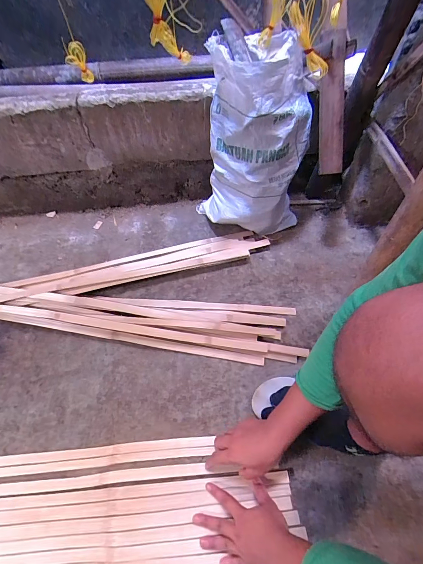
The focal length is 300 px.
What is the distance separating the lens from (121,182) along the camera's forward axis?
3.204 ft

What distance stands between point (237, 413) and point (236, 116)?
678 mm

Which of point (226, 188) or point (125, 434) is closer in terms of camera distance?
point (125, 434)

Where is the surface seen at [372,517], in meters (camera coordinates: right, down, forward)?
(0.294, 0.431, 0.547)

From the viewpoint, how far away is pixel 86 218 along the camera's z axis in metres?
1.014

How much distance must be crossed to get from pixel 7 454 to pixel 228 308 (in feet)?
1.898

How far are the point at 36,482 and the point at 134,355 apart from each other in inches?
12.06

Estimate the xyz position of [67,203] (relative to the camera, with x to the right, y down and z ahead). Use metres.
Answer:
(-0.483, -0.262, 1.003)

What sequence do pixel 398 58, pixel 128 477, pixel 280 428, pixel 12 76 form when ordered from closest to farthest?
1. pixel 280 428
2. pixel 128 477
3. pixel 398 58
4. pixel 12 76

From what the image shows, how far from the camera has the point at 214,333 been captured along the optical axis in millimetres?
745

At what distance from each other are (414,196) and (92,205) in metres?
0.916

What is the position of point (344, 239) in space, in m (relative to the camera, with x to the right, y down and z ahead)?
(0.423, -0.135, 0.951)

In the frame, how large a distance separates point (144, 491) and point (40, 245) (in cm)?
77.3

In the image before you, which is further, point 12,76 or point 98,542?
point 12,76

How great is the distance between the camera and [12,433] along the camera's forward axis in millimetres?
649

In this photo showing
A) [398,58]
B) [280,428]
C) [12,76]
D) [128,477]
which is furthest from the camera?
[12,76]

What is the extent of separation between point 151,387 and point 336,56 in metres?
0.889

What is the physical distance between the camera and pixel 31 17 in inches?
36.78

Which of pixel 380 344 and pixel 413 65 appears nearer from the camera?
pixel 380 344

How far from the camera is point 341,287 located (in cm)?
83.4

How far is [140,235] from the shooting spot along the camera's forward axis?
0.979 meters

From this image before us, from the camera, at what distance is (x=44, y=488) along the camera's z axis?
0.588 meters

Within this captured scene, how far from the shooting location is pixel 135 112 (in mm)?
818
